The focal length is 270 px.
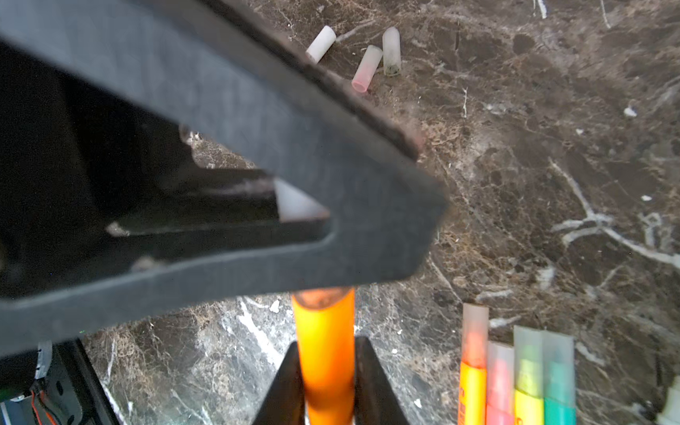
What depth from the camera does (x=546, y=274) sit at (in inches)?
7.39

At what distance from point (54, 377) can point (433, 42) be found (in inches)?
19.46

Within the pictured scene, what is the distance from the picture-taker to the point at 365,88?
0.779 feet

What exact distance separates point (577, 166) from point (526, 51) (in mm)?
94

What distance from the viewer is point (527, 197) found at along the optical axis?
198mm

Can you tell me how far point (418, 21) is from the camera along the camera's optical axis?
0.243m

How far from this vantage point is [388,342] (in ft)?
0.678

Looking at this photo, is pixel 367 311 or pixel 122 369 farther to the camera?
pixel 122 369

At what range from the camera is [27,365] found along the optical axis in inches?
10.51

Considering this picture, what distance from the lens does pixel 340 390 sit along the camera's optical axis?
2.88 inches

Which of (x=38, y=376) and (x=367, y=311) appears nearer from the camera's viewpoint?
(x=367, y=311)

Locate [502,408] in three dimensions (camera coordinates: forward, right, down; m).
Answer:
(0.173, 0.100, 0.113)

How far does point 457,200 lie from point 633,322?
0.393 feet

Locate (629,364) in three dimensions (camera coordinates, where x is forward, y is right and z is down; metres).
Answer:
(0.170, 0.174, 0.085)

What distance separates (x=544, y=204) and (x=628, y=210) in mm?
46

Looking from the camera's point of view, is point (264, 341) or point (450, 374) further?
point (264, 341)

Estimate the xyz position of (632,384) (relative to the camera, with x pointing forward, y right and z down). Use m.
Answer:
(0.169, 0.173, 0.095)

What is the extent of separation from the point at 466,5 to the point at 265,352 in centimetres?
33.3

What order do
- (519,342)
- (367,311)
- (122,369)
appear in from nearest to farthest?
(519,342) < (367,311) < (122,369)

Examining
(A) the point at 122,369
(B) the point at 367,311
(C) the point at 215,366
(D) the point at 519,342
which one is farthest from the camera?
(A) the point at 122,369

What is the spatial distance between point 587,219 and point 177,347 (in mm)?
351

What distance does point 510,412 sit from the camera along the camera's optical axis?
6.76 inches

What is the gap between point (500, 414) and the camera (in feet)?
0.567
